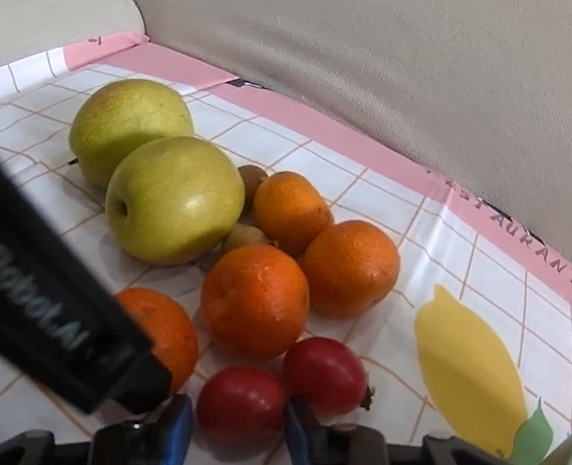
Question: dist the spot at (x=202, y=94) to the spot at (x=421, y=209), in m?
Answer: 0.208 m

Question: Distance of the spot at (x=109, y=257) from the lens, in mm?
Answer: 208 mm

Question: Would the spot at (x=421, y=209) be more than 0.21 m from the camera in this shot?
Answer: yes

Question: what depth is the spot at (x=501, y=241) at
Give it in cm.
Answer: 32.8 cm

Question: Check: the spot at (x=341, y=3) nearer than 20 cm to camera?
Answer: no

